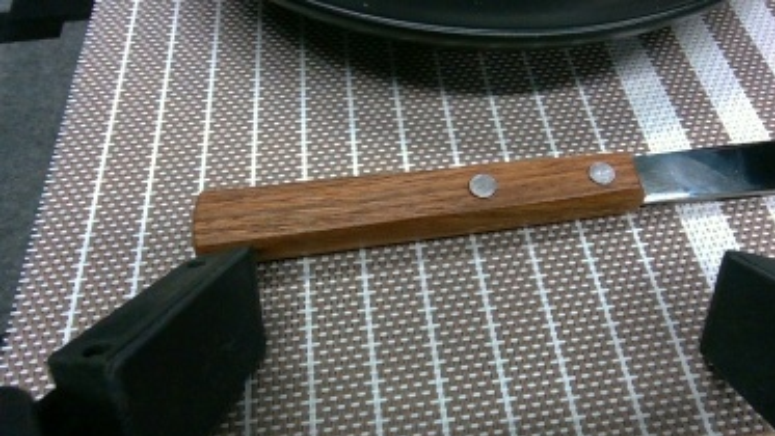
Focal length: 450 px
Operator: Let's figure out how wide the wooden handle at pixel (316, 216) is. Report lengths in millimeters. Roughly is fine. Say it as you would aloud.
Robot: fourteen millimetres
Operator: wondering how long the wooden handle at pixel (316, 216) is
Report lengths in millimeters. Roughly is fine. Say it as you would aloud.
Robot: ninety-nine millimetres
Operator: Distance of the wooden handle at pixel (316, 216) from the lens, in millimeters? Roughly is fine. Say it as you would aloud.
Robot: ninety-six millimetres
